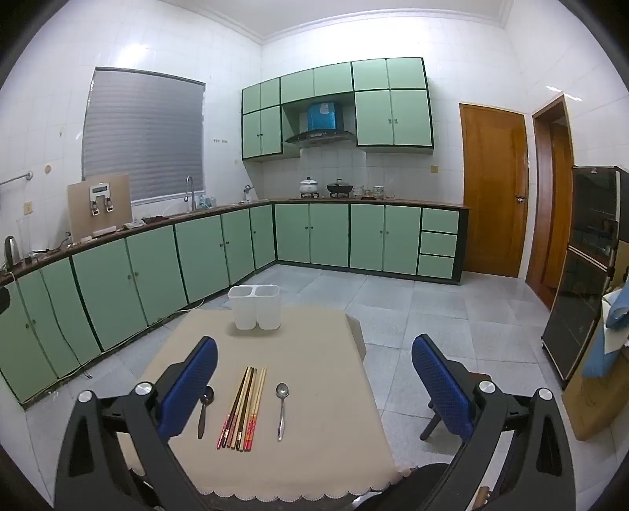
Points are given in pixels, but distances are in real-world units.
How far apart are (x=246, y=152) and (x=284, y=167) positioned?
0.57m

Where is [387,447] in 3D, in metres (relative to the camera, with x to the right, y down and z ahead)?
(0.131, 0.322, 0.333)

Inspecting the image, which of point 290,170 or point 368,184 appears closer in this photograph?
point 368,184

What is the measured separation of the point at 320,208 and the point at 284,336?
2040mm

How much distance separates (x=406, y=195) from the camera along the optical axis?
259.3cm

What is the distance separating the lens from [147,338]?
55.58 inches

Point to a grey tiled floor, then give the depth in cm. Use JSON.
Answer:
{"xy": [433, 315], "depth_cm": 169.3}

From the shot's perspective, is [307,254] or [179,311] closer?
[179,311]

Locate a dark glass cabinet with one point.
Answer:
(582, 275)

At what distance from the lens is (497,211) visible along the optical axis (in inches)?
84.99

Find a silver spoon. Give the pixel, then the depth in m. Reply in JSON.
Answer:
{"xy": [281, 409], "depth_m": 0.434}

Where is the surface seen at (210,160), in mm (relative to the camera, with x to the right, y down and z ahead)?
(-1221, -1255, 2419)

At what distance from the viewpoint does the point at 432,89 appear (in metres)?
2.00

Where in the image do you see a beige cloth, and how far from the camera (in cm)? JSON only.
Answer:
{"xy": [315, 393], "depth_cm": 47.8}

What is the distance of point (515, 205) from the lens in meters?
2.02

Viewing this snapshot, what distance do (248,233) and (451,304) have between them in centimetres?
206.9

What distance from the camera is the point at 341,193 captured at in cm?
266.3

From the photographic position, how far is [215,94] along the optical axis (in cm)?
219.7

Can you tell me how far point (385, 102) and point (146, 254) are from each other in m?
2.54

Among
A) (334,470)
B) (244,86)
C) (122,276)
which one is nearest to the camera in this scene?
(334,470)

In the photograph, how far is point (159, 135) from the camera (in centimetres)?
174.0

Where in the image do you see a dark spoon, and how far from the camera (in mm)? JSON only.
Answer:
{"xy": [201, 427], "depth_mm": 366}

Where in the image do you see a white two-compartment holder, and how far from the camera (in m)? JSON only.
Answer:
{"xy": [254, 307], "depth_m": 0.690}
